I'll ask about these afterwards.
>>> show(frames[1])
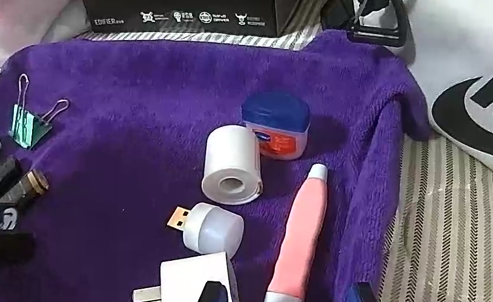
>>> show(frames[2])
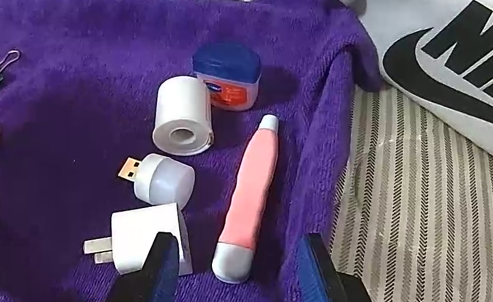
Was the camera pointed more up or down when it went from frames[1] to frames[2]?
down
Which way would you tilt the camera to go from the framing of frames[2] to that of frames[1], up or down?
up
